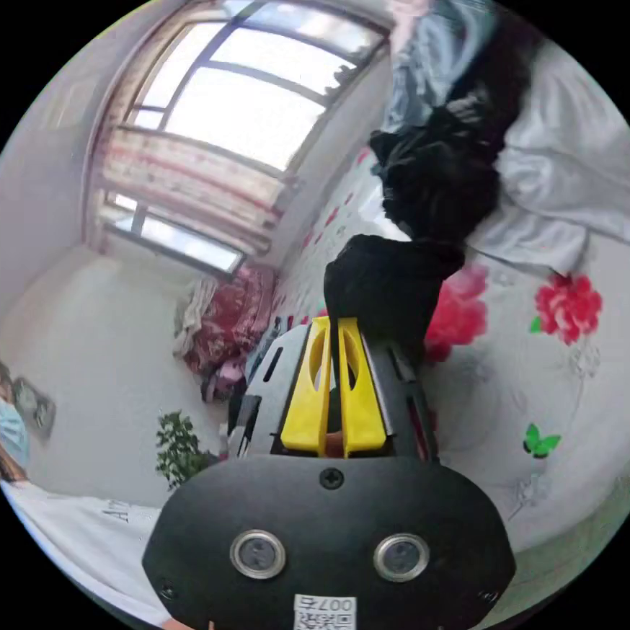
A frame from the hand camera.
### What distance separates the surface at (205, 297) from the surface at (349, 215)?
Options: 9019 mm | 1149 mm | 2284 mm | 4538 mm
1149 mm

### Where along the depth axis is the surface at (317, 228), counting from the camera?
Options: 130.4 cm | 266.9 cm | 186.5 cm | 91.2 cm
130.4 cm

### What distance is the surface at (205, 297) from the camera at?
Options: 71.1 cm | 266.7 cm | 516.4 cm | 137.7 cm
137.7 cm

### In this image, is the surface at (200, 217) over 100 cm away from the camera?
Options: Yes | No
Yes

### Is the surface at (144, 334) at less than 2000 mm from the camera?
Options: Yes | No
Yes

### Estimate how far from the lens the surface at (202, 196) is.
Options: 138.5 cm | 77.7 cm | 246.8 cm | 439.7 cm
138.5 cm

